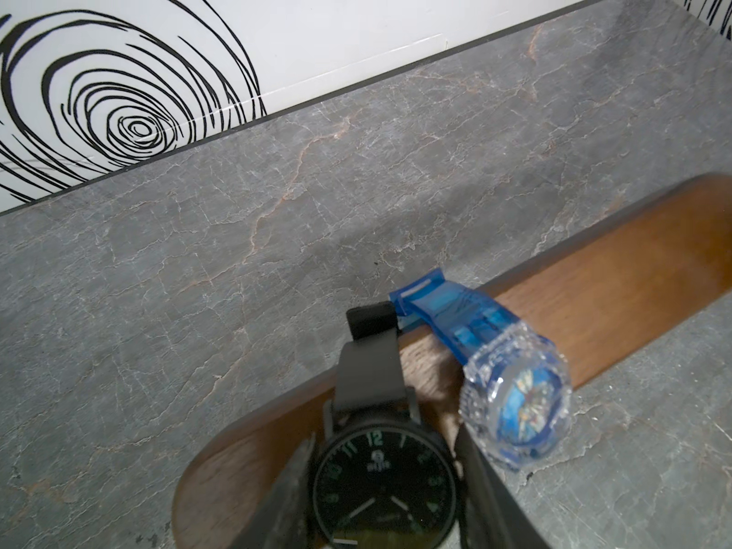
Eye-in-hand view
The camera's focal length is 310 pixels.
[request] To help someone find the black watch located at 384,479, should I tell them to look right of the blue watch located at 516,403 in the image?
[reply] no
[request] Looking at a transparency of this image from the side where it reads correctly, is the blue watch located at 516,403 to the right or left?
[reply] right
